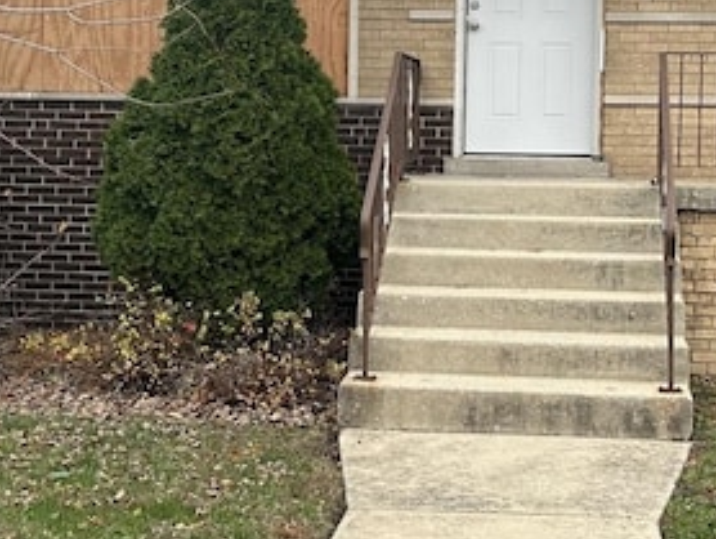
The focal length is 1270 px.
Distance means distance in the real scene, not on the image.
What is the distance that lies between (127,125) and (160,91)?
0.30 m

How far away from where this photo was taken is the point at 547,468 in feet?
18.0

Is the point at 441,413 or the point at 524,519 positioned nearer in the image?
the point at 524,519

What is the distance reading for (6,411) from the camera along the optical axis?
21.2 ft

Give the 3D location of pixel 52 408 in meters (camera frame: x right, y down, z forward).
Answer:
(-1.55, 0.70, 6.57)

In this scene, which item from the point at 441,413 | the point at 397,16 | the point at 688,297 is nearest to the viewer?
the point at 441,413

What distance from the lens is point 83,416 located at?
6.39 meters

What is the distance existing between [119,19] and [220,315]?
2.89m

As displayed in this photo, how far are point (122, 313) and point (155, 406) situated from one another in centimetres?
145

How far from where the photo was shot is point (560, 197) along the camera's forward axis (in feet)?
25.2

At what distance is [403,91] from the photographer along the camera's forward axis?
7.97 m

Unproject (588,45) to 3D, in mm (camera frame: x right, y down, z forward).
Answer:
(1614, -1569, 8774)

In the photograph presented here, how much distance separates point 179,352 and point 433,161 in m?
2.67

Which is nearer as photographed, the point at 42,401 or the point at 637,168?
the point at 42,401

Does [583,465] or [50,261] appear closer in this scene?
[583,465]

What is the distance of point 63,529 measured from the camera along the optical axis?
4.65 m

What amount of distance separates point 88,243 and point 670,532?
5.23 meters

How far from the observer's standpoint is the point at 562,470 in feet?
17.8

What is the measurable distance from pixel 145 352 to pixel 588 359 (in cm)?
233

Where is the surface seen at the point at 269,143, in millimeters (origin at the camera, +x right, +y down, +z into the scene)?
(-493, -705, 7065)

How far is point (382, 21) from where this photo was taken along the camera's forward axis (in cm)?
879

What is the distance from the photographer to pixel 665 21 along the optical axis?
859cm

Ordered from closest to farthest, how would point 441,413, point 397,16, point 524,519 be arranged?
1. point 524,519
2. point 441,413
3. point 397,16
